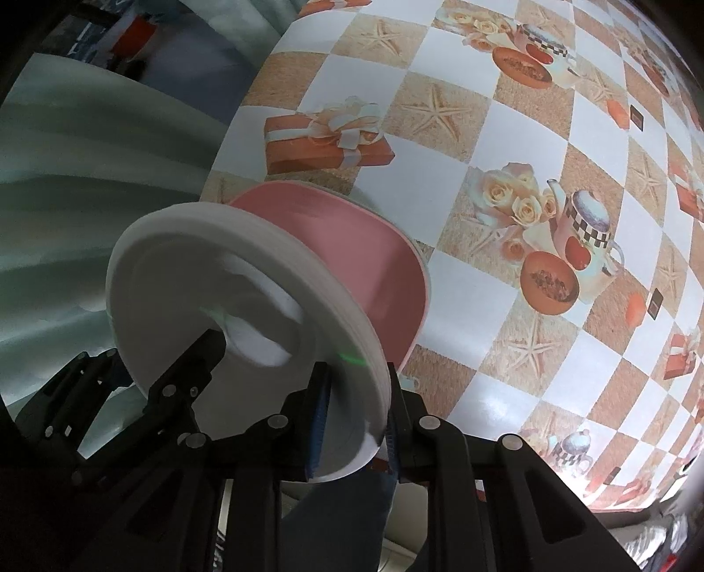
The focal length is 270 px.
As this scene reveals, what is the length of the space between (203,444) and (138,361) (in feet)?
0.274

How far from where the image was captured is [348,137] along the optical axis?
169 mm

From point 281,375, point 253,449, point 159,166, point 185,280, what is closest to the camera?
point 253,449

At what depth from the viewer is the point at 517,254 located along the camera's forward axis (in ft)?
0.517

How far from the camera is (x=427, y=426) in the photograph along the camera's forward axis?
74 mm

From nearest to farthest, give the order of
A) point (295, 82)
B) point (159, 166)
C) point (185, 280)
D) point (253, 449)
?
1. point (253, 449)
2. point (185, 280)
3. point (295, 82)
4. point (159, 166)

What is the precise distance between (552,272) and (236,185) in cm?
24.8

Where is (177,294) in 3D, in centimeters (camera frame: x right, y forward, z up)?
(-9.4, 12.2, 0.2)

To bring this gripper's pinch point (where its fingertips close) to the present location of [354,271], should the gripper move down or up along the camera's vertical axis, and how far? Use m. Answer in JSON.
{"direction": "up", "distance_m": 0.053}

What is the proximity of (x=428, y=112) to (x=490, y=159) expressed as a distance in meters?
0.055

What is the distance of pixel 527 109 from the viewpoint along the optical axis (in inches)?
5.30

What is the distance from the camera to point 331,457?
0.103 meters

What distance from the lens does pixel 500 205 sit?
0.155 metres

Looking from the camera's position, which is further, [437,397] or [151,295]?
[437,397]

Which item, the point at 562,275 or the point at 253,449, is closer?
the point at 253,449

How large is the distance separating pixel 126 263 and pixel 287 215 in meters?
0.112

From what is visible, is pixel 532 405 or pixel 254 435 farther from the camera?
pixel 532 405

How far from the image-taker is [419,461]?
6.5cm

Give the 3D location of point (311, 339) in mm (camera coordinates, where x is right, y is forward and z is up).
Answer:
(-21, 131, -21)

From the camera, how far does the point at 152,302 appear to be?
114mm

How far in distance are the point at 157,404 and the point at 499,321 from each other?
0.656 feet

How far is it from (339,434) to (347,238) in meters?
0.117

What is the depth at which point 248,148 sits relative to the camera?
0.605ft

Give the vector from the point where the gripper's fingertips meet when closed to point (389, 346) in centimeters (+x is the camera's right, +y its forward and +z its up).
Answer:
(2.3, 4.9, 0.4)

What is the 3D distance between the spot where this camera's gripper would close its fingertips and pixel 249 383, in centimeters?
6.4

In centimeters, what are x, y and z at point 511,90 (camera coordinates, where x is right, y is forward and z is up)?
(11.9, 13.4, 15.7)

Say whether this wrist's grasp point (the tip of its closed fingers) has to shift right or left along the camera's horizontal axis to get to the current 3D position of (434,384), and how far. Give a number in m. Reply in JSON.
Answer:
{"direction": "right", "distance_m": 0.057}
